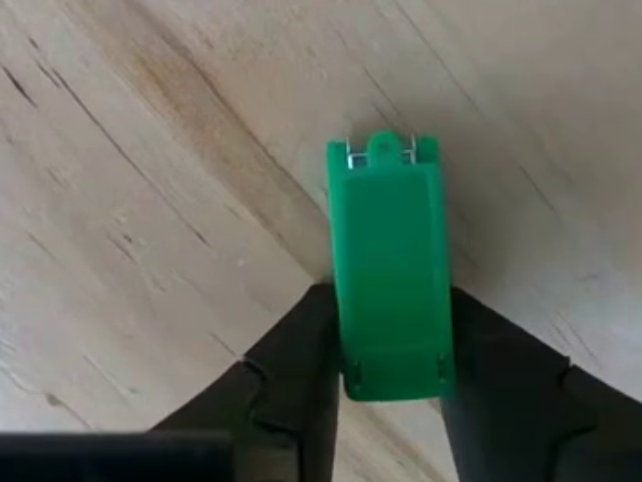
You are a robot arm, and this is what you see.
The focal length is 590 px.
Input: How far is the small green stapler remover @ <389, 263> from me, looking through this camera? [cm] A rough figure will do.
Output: 8
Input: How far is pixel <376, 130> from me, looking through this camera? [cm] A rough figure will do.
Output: 9
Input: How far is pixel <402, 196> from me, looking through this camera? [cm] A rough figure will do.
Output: 8
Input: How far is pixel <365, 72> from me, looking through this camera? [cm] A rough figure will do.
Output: 9
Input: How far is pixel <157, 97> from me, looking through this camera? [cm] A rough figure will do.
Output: 9
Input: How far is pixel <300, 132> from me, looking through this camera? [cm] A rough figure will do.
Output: 9
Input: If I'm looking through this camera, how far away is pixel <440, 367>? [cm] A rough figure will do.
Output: 8
